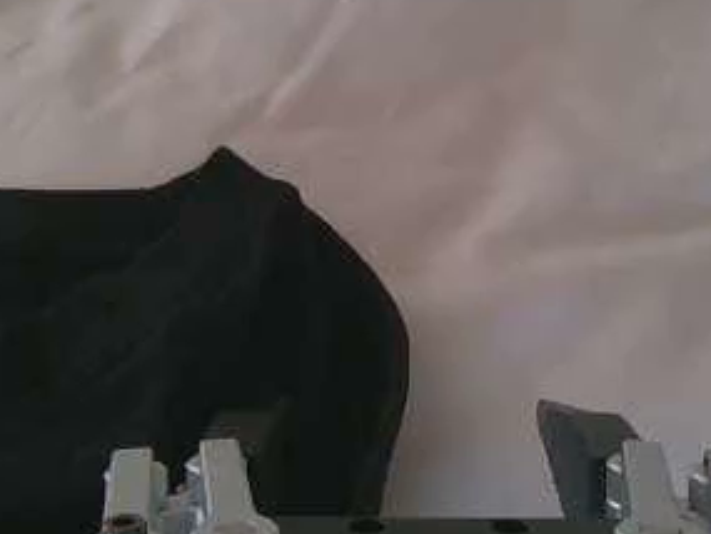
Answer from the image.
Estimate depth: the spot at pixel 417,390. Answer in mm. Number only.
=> 256
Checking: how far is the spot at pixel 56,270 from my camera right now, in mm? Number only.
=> 277
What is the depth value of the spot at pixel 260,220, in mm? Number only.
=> 282
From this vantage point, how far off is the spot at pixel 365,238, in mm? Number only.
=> 287
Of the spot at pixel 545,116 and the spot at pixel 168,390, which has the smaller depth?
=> spot at pixel 168,390
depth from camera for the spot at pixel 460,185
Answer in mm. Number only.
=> 298
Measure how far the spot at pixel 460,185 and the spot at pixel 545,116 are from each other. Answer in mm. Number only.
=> 42
